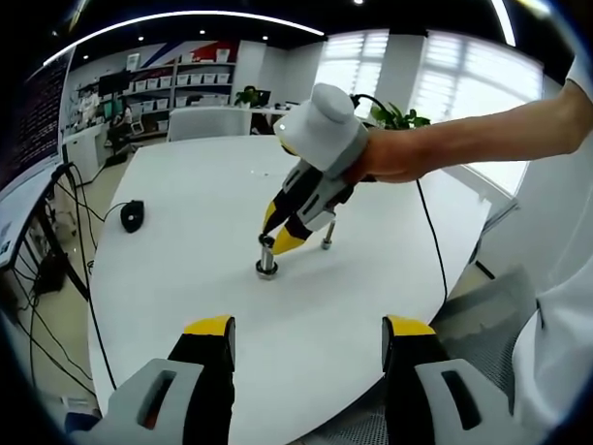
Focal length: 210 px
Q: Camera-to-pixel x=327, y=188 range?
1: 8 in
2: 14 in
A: 1: 8 in
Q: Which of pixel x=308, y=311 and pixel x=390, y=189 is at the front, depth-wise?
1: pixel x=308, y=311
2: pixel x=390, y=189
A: 1: pixel x=308, y=311
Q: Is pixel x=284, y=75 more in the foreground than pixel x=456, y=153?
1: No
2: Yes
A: 1: No
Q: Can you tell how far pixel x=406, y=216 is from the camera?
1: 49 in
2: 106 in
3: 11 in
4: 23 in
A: 4: 23 in
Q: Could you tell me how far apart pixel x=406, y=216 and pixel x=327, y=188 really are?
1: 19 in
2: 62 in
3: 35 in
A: 1: 19 in
